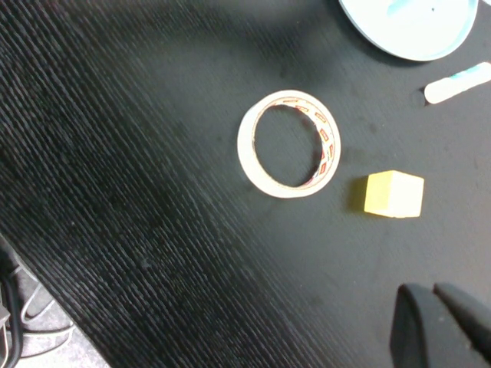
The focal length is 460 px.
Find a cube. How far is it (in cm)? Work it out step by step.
Position in the image: (393, 194)
Edges: (391, 217), (396, 171)
Apparent size = sqrt((396 - 391)**2 + (217 - 171)**2) = 46 px
True size ~ 4.6 cm
Distance from the camera = focal length * true size / apparent size = 460 * 4.6 / 46 = 46.0 cm
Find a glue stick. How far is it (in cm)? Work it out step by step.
Position in the image: (459, 83)
Edges: (455, 74), (462, 91)
Apparent size = sqrt((462 - 455)**2 + (91 - 74)**2) = 18 px
True size ~ 2.2 cm
Distance from the camera = focal length * true size / apparent size = 460 * 2.2 / 18 = 56.2 cm
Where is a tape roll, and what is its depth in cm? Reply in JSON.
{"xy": [288, 142], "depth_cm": 45.3}
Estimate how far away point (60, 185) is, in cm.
37.0
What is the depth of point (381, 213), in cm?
46.1
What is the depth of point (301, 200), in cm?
45.4
